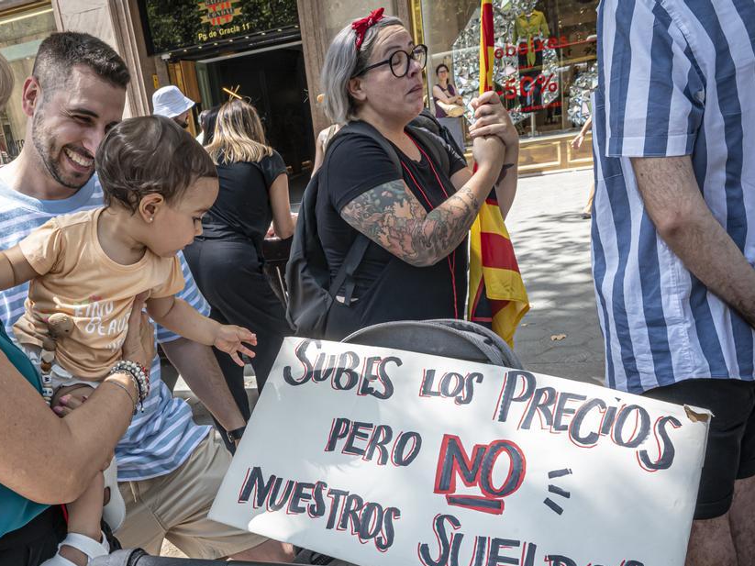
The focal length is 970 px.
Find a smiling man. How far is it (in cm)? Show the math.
Position in the image: (68, 186)
Edge pixels: (37, 54), (208, 556)
Apparent size = √((208 - 37)² + (556 - 54)²) = 530 px
Physical size ≈ 100.6 cm
Depth = focal length × physical size / apparent size = 970 × 100.6 / 530 = 184.1 cm
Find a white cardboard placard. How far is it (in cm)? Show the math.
Position in the image: (475, 479)
Edge pixels: (246, 430), (691, 523)
Apparent size = √((691 - 246)² + (523 - 430)²) = 455 px
Physical size ≈ 62.7 cm
Depth = focal length × physical size / apparent size = 970 × 62.7 / 455 = 133.7 cm
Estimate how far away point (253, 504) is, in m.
1.44
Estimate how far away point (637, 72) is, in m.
1.51
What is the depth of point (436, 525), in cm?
132.5
